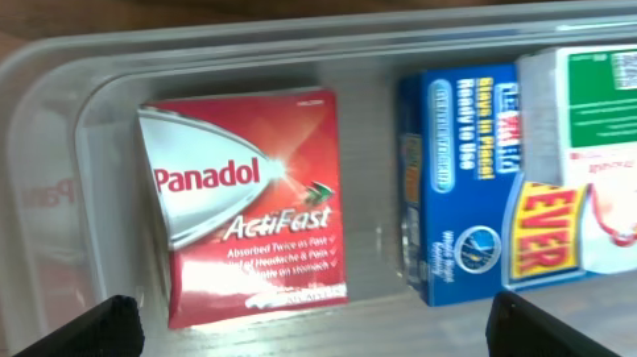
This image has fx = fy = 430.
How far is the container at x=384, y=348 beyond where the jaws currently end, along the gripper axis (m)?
0.086 m
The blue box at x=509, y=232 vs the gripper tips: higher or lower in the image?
higher
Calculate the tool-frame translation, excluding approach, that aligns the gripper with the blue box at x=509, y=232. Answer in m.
right: 0.091 m; down: 0.036 m
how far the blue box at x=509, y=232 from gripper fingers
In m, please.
0.129 m
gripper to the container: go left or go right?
right
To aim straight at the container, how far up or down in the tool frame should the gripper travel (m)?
down: 0.110 m
